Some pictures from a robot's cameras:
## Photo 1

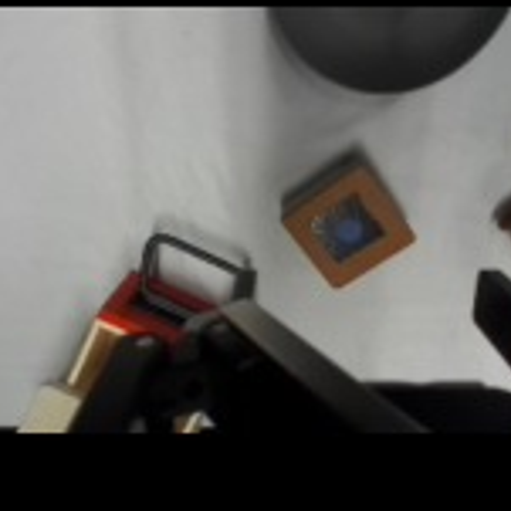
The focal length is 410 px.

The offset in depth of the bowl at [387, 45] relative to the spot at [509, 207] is -52 mm.
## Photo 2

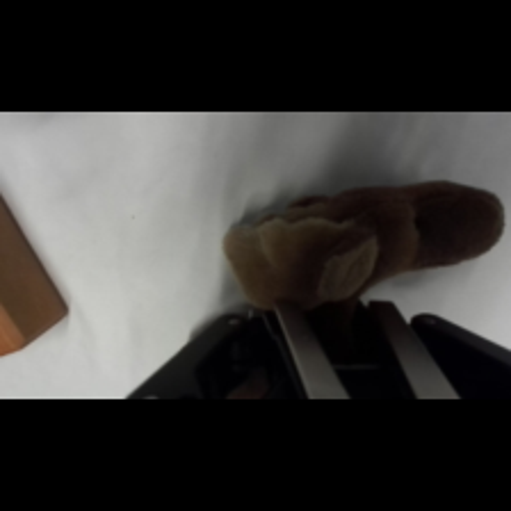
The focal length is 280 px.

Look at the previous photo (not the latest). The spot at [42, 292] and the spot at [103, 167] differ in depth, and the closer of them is the spot at [103, 167].
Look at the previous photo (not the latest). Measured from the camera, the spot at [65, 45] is 342 mm away.
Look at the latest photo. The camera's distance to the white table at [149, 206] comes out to 147 mm.
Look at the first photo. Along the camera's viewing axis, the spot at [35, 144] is 379 mm out.
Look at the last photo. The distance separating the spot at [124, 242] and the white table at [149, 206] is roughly 26 mm.
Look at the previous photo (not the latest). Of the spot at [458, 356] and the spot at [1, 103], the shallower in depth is the spot at [1, 103].
